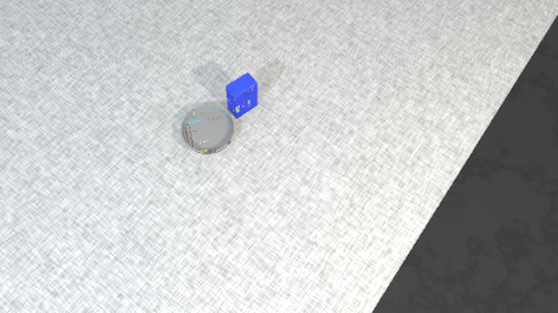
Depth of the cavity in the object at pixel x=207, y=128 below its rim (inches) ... 0.3
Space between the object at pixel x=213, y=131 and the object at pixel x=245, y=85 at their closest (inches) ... 0.2
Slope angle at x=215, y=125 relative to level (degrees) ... 0
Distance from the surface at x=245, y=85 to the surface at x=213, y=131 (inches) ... 2.8
